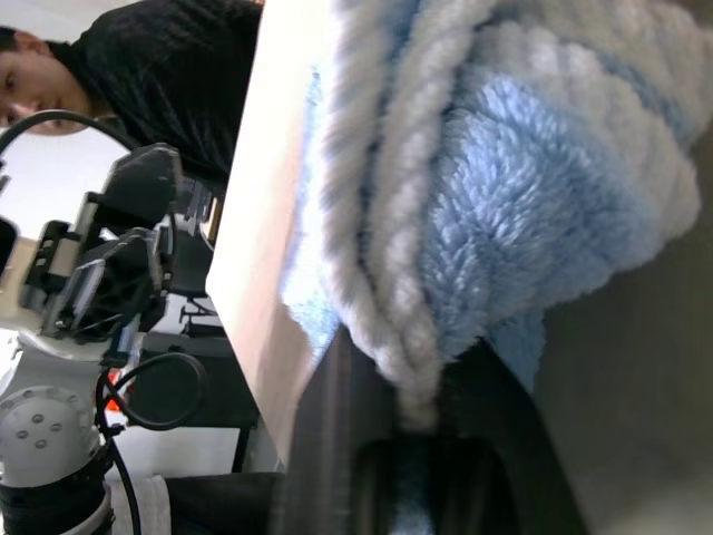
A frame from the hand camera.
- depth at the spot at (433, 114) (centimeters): 6.1
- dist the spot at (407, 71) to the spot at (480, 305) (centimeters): 3.5
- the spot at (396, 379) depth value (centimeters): 6.1
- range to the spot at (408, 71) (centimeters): 6.2
